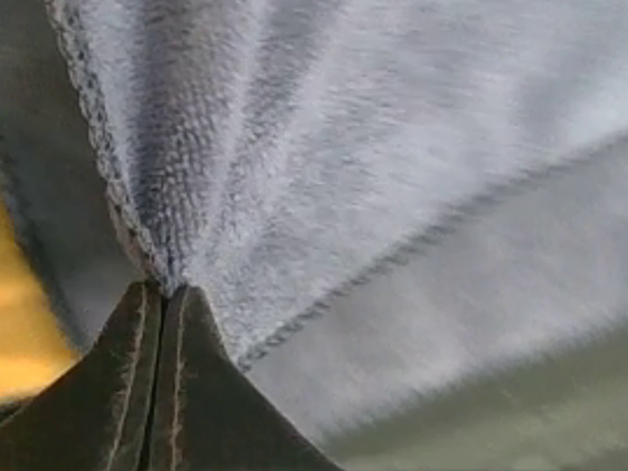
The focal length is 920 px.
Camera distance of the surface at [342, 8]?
Around 6.5 inches
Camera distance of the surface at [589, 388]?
Around 10.6 inches
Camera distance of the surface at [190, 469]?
Around 3.0 inches
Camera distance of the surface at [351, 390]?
Around 9.1 inches
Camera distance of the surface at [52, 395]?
Around 3.8 inches
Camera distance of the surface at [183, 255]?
Around 6.4 inches
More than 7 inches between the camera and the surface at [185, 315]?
No
